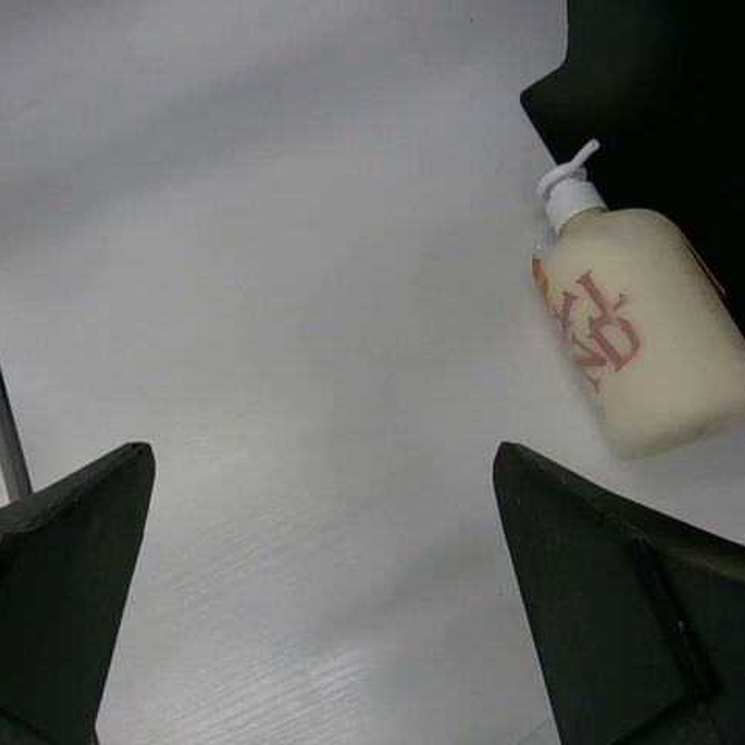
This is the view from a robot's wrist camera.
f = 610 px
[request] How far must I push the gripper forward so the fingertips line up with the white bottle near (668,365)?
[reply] ~10.6 centimetres
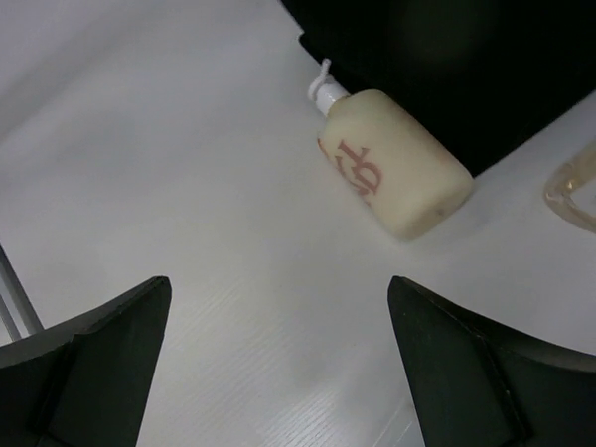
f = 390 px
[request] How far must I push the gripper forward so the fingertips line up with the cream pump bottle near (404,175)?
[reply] ~13.8 centimetres
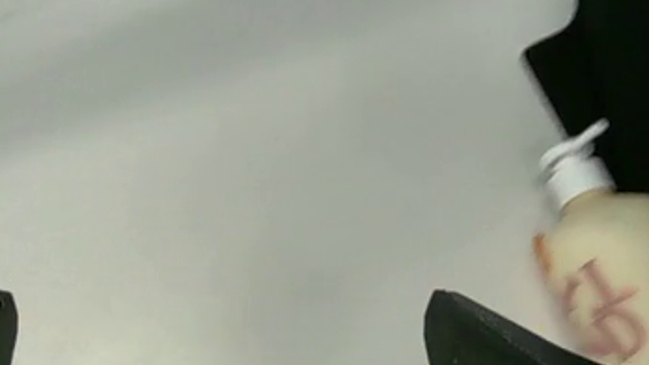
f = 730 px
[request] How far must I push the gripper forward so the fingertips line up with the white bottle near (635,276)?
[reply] ~12.8 centimetres
